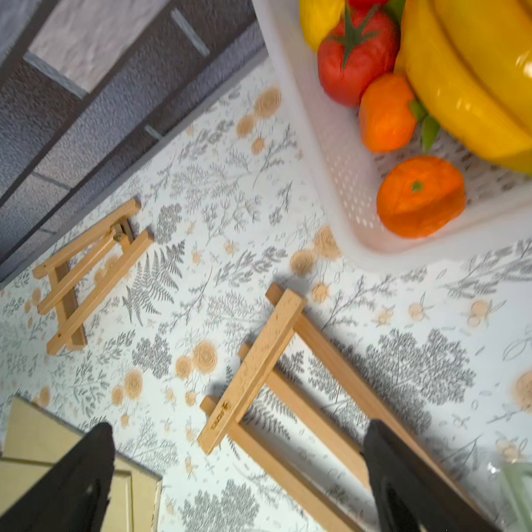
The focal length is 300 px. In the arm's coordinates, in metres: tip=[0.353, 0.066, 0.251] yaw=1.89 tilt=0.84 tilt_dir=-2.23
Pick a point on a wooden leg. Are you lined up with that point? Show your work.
Wooden leg: at (322, 508)
Where the gripper would land, going straight down: (367, 368)
Gap right in the image: about -0.043 m
Gap up in the image: about -0.115 m
Image right, in the arm's axes = (cos(yaw), sin(yaw)) = (cos(1.89), sin(1.89)) = (-0.314, 0.949)
Image up, in the arm's axes = (-sin(yaw), cos(yaw)) = (-0.949, -0.314)
Move = gap right * image right + gap up * image up = -0.043 * (-0.314, 0.949) + (-0.115) * (-0.949, -0.314) = (0.123, -0.005) m
Goal = tip + move = (0.353, 0.066) + (0.123, -0.005) = (0.476, 0.061) m
Distance to move = sqrt(0.123^2 + (-0.005)^2) = 0.123 m
Lined up (within 0.02 m)? 0.123 >= 0.02, so no
